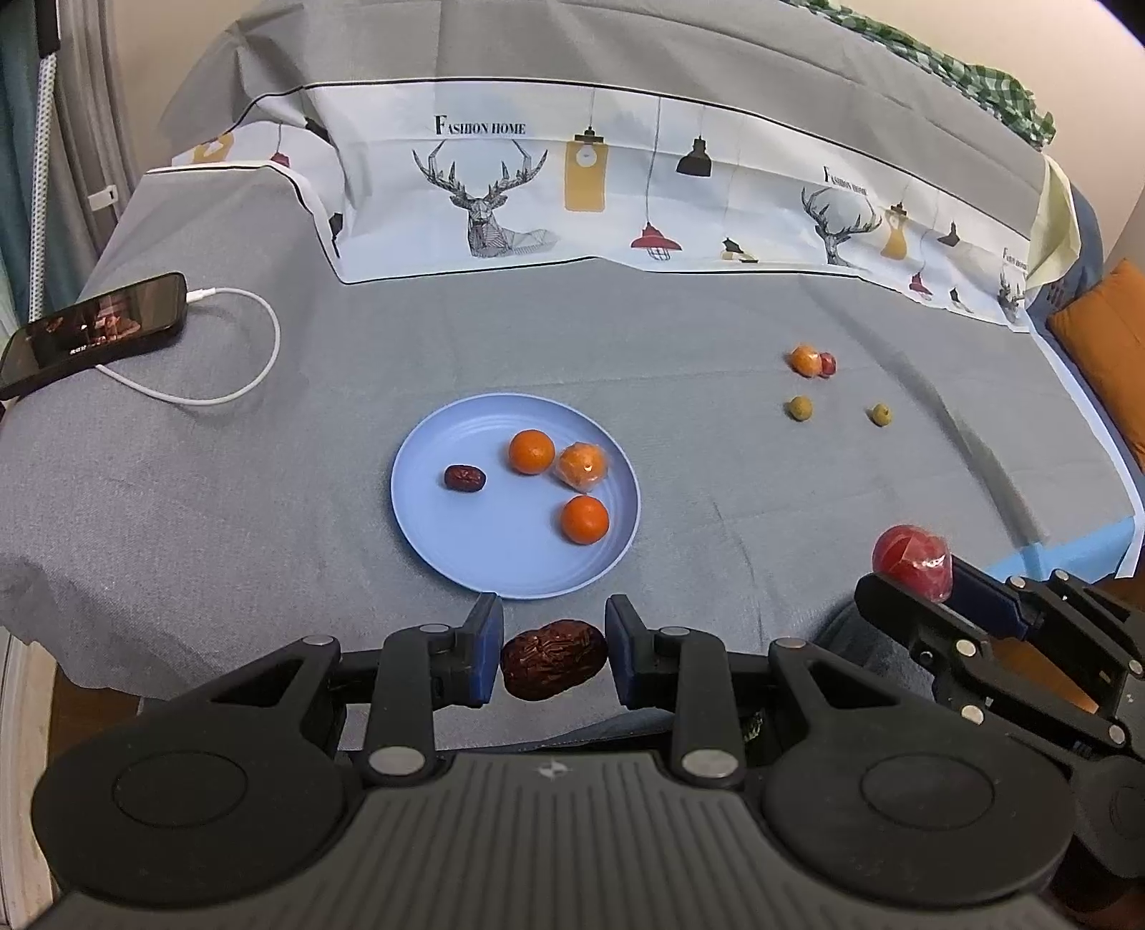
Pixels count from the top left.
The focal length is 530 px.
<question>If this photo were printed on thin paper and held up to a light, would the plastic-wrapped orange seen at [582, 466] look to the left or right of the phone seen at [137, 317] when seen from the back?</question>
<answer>Left.</answer>
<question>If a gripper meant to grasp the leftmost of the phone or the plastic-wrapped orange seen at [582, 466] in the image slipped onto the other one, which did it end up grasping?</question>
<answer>The plastic-wrapped orange.</answer>
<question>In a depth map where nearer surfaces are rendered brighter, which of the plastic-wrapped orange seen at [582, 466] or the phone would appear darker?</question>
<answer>The plastic-wrapped orange.</answer>
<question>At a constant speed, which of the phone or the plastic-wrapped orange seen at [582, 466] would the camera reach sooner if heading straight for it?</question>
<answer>The phone.</answer>
